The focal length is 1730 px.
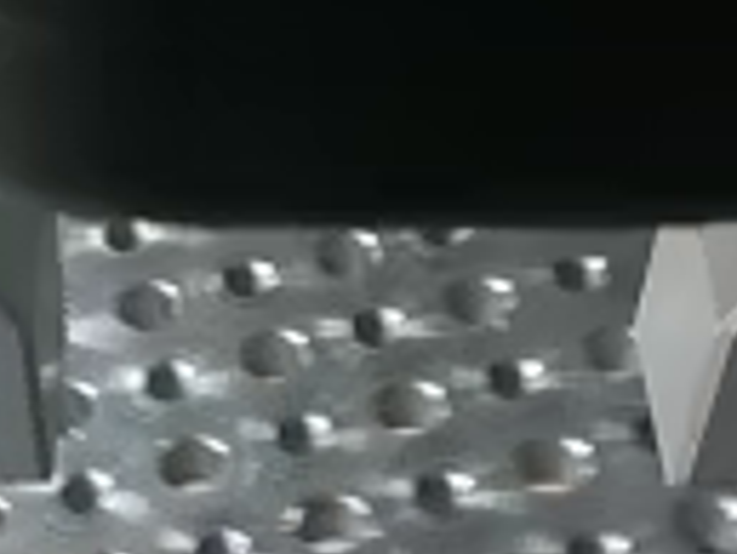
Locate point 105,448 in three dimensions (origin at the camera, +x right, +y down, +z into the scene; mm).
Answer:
(-34, 22, 220)

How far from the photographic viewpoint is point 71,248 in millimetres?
243

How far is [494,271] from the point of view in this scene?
237mm

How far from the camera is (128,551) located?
0.210m

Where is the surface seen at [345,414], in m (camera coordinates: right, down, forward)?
(-0.003, 0.018, 0.222)

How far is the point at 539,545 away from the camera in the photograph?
207 millimetres

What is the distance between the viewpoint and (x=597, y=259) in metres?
0.237

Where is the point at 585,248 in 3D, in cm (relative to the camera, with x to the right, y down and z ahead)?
(2.9, -0.4, 23.8)

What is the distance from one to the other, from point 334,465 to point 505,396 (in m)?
0.024

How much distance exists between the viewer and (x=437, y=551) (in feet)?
0.681

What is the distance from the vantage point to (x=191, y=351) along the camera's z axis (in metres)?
0.230

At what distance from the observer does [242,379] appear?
22.6cm

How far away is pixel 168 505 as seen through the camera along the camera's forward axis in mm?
214
